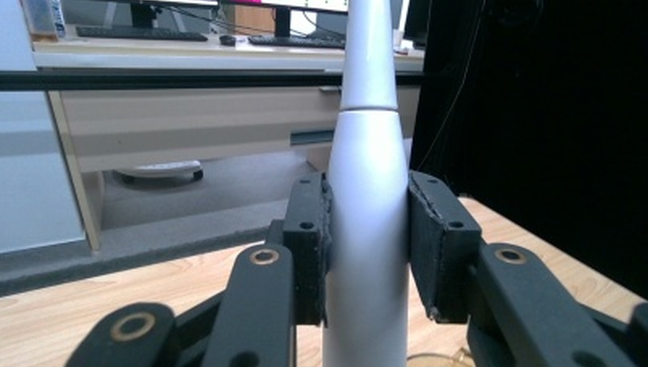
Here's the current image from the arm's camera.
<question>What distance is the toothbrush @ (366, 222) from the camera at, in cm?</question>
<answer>9.5 cm</answer>
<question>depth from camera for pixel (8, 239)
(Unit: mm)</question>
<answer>1135 mm</answer>
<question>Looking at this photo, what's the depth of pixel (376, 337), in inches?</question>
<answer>3.8 in</answer>
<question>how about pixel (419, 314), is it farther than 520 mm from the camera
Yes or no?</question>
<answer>no</answer>
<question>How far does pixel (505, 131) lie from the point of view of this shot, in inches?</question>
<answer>54.0 in</answer>
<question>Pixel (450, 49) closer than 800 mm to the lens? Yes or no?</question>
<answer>no</answer>
